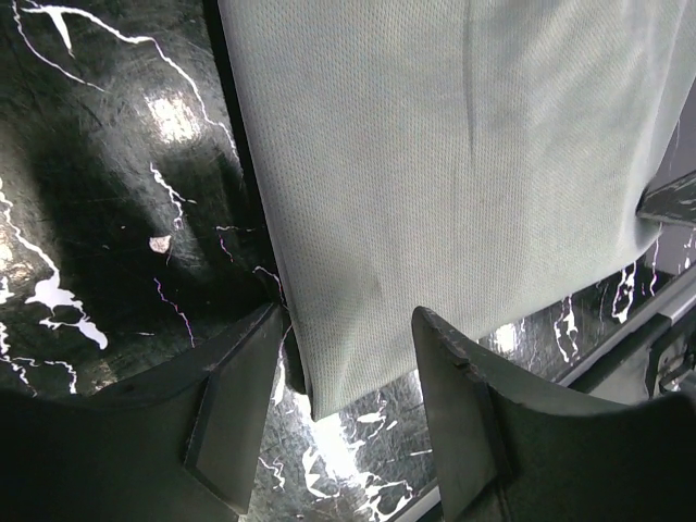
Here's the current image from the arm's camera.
(1) Is the grey cloth at (x=458, y=154) on the left or right of the gripper as seen in the photo?
Solution: From what I can see, right.
(2) Measured only along the gripper's pointing direction, how far away from the fingertips is the grey cloth at (x=458, y=154), in metres?
Solution: Roughly 0.05m.
